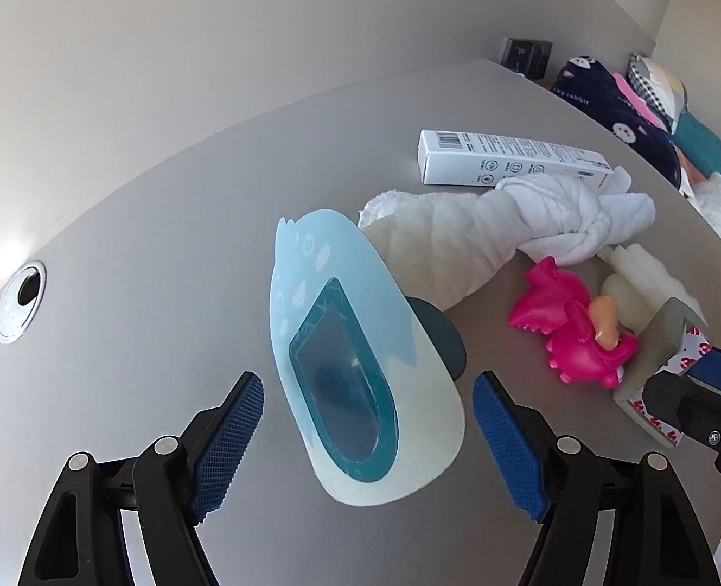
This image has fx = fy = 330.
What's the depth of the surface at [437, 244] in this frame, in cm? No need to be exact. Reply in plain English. 15 centimeters.
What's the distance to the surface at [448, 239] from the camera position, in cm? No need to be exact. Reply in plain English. Approximately 15 centimeters.
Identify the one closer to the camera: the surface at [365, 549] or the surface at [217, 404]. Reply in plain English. Closer: the surface at [365, 549]
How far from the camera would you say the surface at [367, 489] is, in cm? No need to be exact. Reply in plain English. 8 centimeters.
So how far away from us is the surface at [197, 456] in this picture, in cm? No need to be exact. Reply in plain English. 6 centimeters or so.
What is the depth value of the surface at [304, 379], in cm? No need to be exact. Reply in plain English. Roughly 11 centimeters from the viewpoint.
